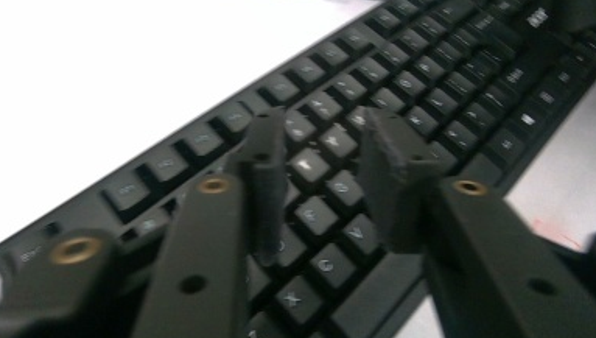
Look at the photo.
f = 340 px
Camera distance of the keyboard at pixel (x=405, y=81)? 0.180 meters
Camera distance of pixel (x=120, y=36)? 0.201 meters
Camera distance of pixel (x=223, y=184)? 0.079 meters
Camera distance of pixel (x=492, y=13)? 0.219 meters
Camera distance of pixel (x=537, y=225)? 0.172 meters
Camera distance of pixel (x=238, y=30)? 0.215 meters
